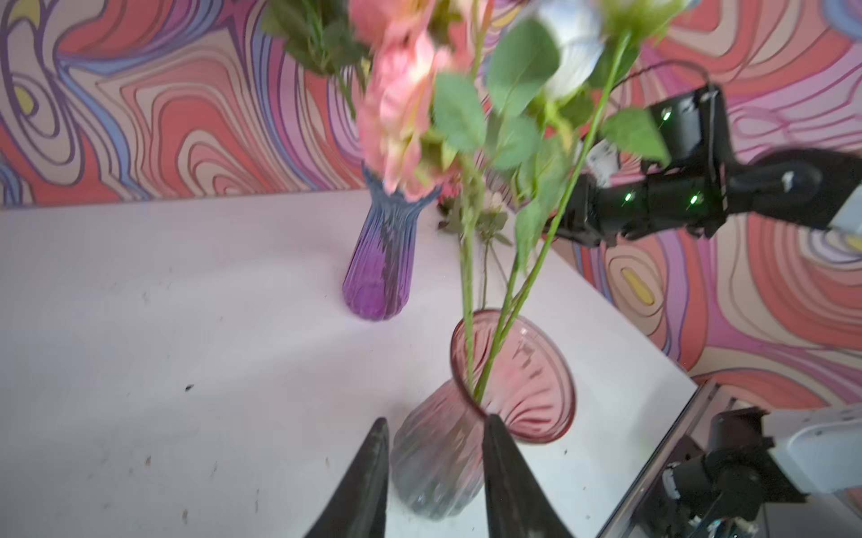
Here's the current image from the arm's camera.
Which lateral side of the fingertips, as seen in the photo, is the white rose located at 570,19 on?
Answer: right
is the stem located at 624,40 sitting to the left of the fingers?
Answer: nope
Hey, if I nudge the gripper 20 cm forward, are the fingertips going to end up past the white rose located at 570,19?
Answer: yep
